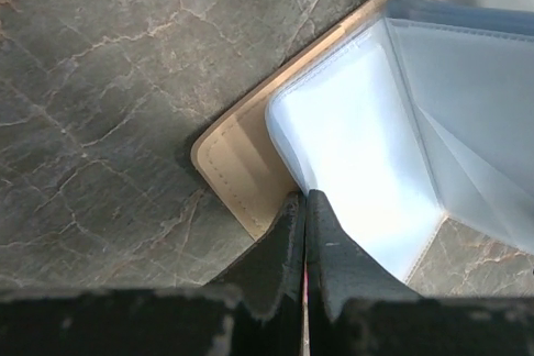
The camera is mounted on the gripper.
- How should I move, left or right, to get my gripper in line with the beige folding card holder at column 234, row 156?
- The beige folding card holder at column 234, row 156 lies to the gripper's left.
